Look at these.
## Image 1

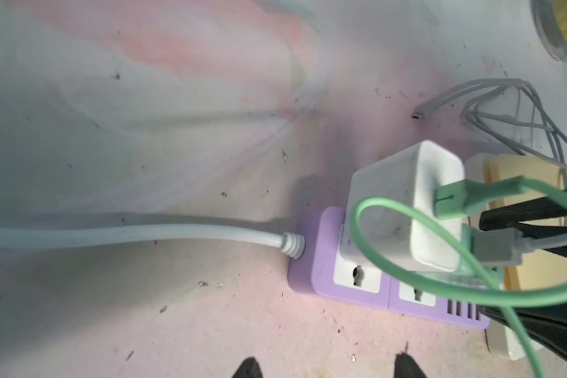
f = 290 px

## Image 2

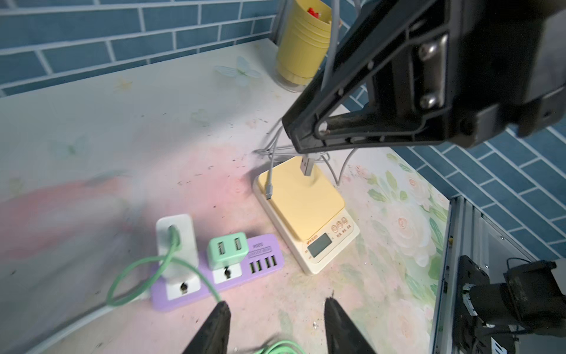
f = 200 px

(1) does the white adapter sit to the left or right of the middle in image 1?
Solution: right
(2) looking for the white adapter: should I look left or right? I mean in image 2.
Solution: left
